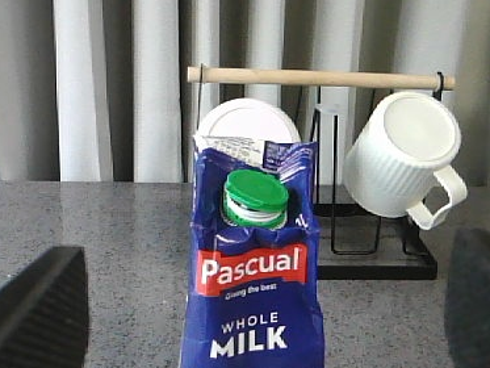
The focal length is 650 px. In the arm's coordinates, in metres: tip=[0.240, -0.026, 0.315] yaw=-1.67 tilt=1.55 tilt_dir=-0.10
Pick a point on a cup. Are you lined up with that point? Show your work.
Cup: pixel (405, 149)
Going straight down, the gripper lands: below the picture
Gap right in the picture ≈ 0.119 m
Gap up in the picture ≈ 0.386 m
Picture right, in the arm's axes = (cos(yaw), sin(yaw)) = (cos(-1.67), sin(-1.67)) = (-0.099, -0.995)
Picture up, in the arm's axes = (-sin(yaw), cos(yaw)) = (0.995, -0.099)
Move = gap right · picture right + gap up · picture up = 0.119 · (-0.099, -0.995) + 0.386 · (0.995, -0.099) = (0.372, -0.157) m
New position = tip + move = (0.240, -0.026) + (0.372, -0.157) = (0.612, -0.183) m
Distance to move = √(0.372² + (-0.157)²) = 0.404 m
Lined up (within 0.02 m)? 0.404 ≥ 0.02, so no
